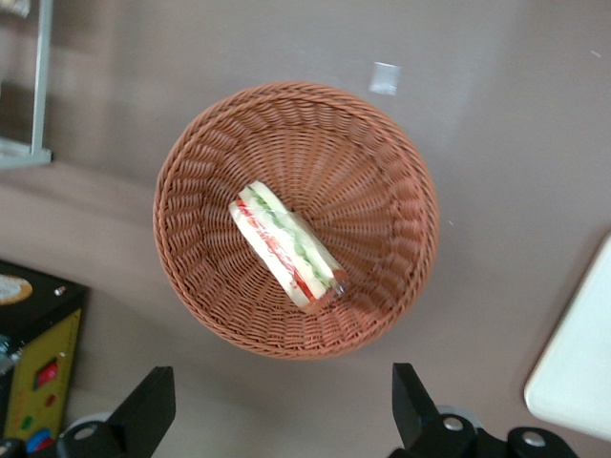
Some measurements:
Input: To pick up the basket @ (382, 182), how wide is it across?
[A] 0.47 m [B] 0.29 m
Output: B
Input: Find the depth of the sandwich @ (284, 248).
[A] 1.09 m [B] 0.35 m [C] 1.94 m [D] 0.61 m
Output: B
